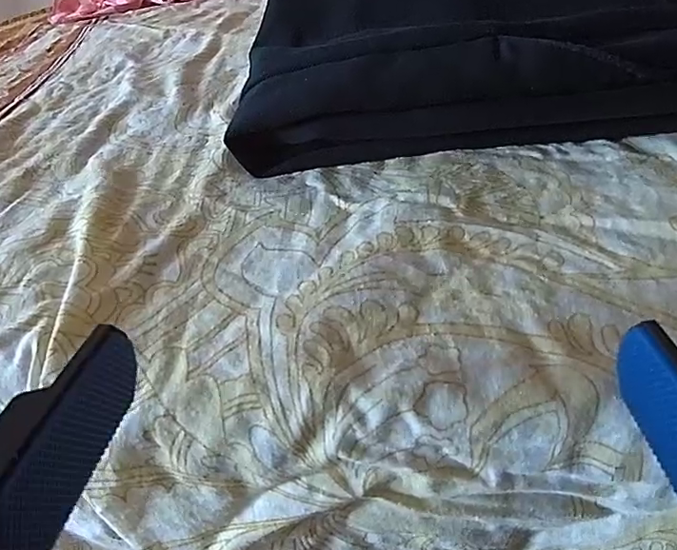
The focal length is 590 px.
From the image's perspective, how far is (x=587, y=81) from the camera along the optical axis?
200 millimetres

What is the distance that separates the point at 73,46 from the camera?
0.45m

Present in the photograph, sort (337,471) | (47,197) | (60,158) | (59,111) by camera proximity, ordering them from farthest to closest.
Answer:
(59,111)
(60,158)
(47,197)
(337,471)

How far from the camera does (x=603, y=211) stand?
0.19 meters

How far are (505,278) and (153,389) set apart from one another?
10.5 centimetres

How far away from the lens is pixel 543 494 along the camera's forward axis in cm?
14.5

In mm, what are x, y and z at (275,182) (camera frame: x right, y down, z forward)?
(-25, -37, 230)

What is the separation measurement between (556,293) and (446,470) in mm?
60

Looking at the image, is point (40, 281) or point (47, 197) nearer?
point (40, 281)

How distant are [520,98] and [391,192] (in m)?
0.06

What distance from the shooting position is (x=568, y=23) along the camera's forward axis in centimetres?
20.9

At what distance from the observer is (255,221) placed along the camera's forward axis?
0.21 metres

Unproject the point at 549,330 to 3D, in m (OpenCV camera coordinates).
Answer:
(0.056, 0.016, 0.150)

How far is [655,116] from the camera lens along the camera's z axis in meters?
0.21

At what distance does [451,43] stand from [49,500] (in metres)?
0.21

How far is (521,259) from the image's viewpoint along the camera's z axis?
175mm

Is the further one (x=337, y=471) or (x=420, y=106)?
(x=420, y=106)
